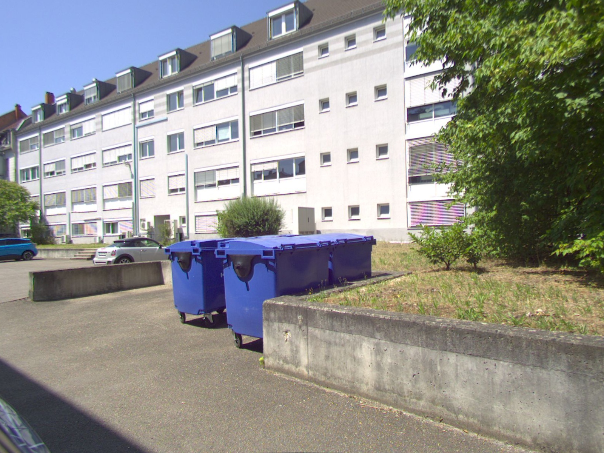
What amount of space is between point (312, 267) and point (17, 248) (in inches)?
1093

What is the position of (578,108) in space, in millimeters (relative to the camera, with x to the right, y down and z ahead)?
(3060, -1265, 4132)

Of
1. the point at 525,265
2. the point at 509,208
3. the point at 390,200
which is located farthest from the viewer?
the point at 390,200

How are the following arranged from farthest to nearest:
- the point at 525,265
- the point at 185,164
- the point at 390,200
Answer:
the point at 185,164 → the point at 390,200 → the point at 525,265

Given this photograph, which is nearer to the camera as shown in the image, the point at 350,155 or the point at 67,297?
the point at 67,297

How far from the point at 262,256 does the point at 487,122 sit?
349cm

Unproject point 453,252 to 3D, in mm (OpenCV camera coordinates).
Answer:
(2469, 412, 6126)

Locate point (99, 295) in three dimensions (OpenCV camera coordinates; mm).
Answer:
(-4853, 1620, 9087)

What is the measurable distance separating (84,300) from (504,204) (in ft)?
28.9

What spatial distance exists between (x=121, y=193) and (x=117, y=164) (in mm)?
2357

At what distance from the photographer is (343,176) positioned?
2090 centimetres

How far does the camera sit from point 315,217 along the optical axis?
51.9 feet

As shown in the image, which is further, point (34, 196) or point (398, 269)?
point (34, 196)

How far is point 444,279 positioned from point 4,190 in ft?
142

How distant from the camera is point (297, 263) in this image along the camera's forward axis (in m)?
4.34

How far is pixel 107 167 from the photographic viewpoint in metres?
33.0

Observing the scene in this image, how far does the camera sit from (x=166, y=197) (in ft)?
94.5

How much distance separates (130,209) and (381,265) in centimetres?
2897

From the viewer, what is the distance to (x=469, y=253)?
580 centimetres

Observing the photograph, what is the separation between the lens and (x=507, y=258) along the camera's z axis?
24.5 ft

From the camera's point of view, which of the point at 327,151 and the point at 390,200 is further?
the point at 327,151

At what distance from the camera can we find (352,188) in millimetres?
20661

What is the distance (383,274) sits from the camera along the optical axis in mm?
6480
